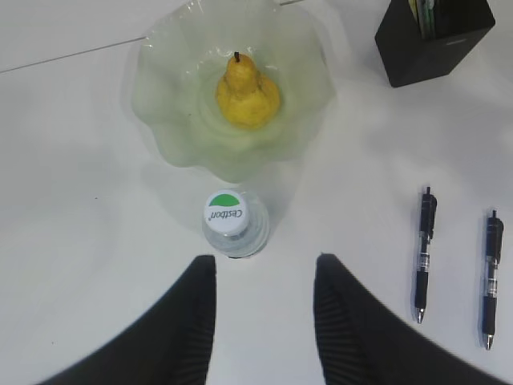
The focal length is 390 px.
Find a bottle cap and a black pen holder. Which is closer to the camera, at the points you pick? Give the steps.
Bottle cap: at (225, 212), depth: about 27.7 cm
Black pen holder: at (414, 59), depth: about 41.4 cm
Depths: 27.7 < 41.4
Answer: bottle cap
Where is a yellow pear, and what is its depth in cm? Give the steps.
Pixel: (246, 94)
Opposite edges: (225, 74), (269, 120)
Apparent span = sqrt((269 - 225)^2 + (120 - 74)^2) = 64 px
Actual span: about 7.1 cm
Depth = focal length * actual span / apparent span = 390 * 7.1 / 64 = 43.3 cm
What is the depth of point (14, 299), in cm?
44.4
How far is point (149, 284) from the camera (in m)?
0.442
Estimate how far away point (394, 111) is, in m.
0.476
